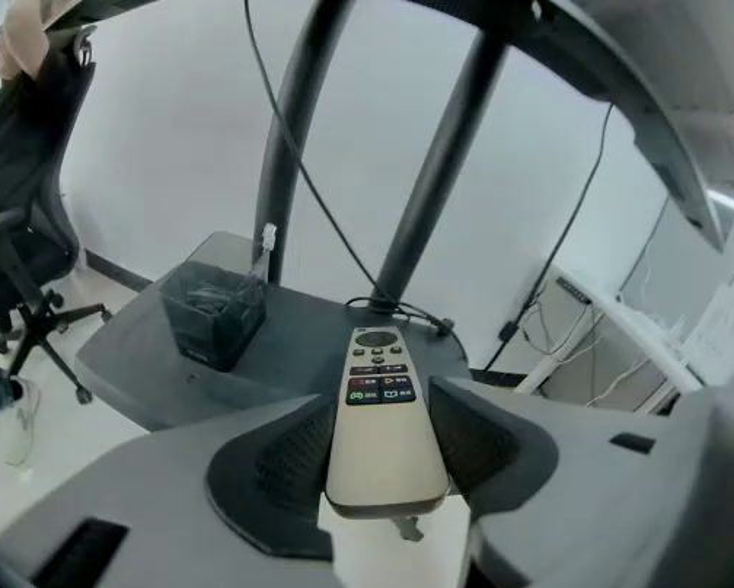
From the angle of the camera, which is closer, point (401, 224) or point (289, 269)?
point (401, 224)

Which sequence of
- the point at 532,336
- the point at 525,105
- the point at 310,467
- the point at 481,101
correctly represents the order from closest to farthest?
1. the point at 310,467
2. the point at 481,101
3. the point at 525,105
4. the point at 532,336

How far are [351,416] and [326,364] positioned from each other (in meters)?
0.144

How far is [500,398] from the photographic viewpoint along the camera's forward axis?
0.077 m

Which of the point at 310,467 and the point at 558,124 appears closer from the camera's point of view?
the point at 310,467

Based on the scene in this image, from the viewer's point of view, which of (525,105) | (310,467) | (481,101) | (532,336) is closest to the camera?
(310,467)

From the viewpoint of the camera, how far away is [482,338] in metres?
0.946

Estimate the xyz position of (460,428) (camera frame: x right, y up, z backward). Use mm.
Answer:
(40, -59, -83)

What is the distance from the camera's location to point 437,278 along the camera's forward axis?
2.561ft

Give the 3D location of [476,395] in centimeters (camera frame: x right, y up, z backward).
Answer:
(4.7, -4.5, -8.5)

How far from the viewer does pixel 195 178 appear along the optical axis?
1.950 ft

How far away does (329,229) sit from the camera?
69.8 centimetres

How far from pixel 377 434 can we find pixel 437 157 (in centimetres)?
28.7

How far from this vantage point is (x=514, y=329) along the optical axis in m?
0.862

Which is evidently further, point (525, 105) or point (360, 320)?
point (525, 105)

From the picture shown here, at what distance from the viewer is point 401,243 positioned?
0.303m

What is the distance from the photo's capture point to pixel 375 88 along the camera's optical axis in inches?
17.90

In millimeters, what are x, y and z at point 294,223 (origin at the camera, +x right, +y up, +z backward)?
(-243, 234, -693)

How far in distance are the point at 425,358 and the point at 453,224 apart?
52.8 centimetres

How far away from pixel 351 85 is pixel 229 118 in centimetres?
38.4

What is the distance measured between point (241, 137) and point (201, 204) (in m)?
0.287

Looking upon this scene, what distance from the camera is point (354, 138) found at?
0.539m

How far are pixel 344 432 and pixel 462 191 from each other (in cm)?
70.4
